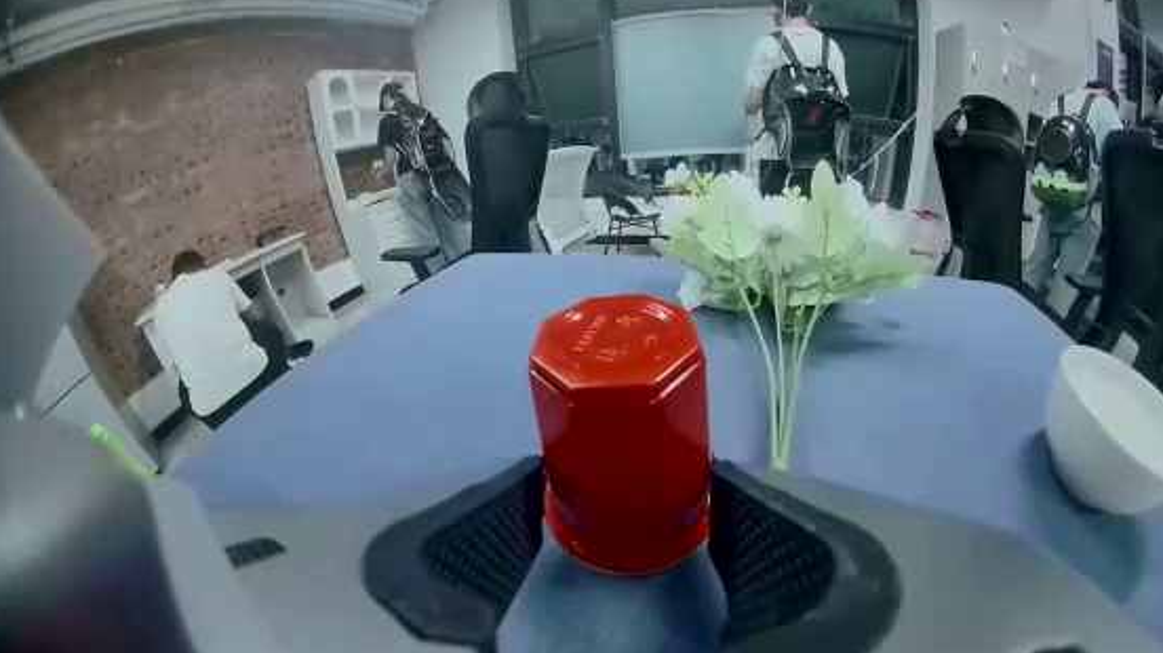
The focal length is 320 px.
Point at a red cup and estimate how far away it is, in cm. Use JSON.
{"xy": [618, 365], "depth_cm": 7.5}
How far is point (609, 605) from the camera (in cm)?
8.2
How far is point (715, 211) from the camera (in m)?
0.220
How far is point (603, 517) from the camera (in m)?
0.080
